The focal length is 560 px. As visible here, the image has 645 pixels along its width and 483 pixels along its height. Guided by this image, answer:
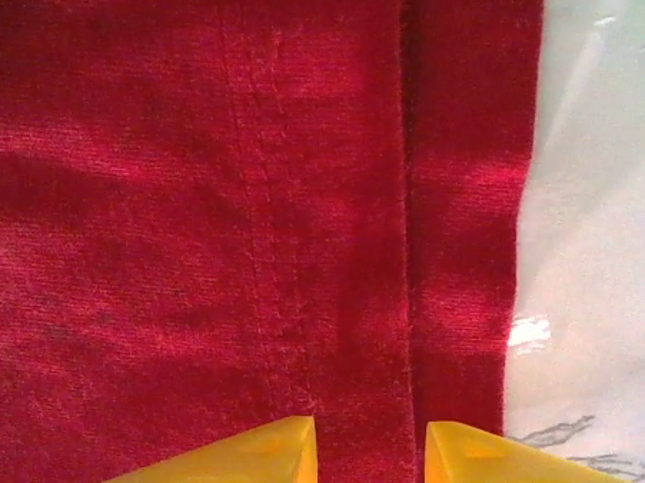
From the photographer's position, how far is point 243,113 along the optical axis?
0.081 meters

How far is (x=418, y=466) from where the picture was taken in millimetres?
101

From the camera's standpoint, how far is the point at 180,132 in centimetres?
8.2

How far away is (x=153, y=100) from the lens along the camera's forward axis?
0.080m

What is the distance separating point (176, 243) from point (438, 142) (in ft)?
0.139

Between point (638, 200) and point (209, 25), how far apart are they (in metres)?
0.070

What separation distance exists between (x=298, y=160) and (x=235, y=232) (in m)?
0.015

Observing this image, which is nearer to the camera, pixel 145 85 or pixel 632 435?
pixel 145 85

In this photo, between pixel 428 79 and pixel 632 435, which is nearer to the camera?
pixel 428 79

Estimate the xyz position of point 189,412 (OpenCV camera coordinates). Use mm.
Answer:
(-22, 29, 98)

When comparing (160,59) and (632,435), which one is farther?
(632,435)

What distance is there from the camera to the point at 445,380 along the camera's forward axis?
3.76 inches

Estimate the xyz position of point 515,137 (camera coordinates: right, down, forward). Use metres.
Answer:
(0.029, -0.015, 0.081)

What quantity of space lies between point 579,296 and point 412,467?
0.043 meters

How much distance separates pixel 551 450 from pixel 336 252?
0.187 feet

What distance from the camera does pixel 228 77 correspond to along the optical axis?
7.9 centimetres

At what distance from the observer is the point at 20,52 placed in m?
0.079

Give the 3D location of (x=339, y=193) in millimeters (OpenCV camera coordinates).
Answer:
(3, -7, 84)

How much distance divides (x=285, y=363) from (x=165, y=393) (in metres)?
0.021

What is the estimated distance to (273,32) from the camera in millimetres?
77

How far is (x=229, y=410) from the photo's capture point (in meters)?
0.098
